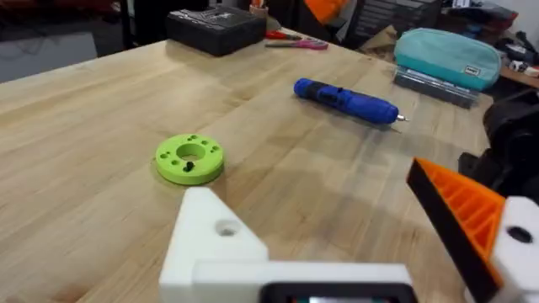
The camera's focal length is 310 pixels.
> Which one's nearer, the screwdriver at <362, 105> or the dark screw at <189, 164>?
The dark screw.
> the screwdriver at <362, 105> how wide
About 1.7 in.
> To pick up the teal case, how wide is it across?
About 4.4 in.
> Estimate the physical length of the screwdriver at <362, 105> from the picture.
About 9.5 in.
